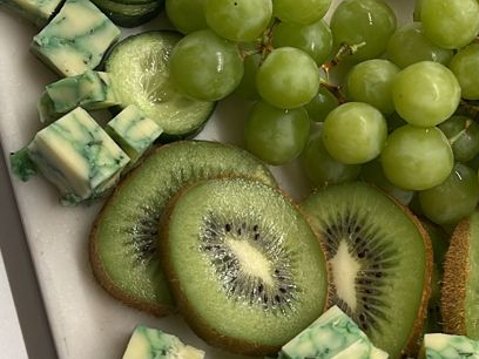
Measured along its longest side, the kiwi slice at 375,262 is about 5.9 cm.
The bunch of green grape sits 55.9 cm from the camera.
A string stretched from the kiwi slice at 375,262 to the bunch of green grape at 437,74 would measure 6.5 cm.
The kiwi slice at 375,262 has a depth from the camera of 56.0 cm.
